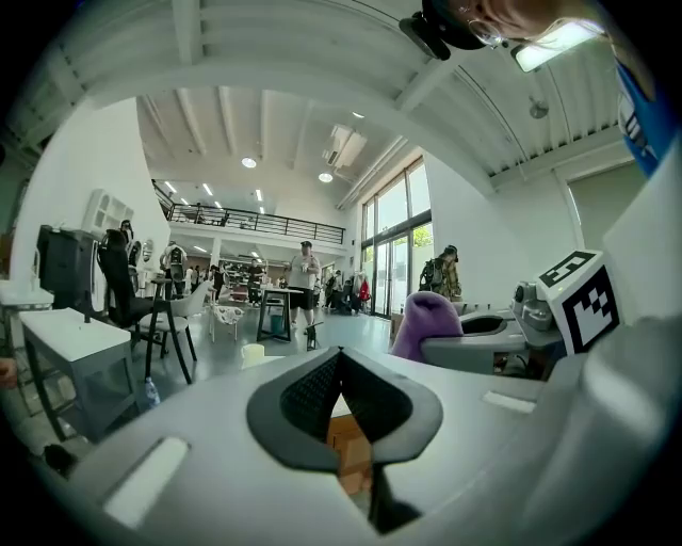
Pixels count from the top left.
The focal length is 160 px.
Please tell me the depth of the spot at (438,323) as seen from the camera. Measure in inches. Approx. 6.1 in.
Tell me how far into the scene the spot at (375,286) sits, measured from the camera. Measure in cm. Approx. 540.7 cm.
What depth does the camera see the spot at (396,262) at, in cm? Approx. 459.1 cm.
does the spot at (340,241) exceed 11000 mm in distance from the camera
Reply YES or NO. NO.
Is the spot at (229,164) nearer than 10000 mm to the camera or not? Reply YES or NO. YES.
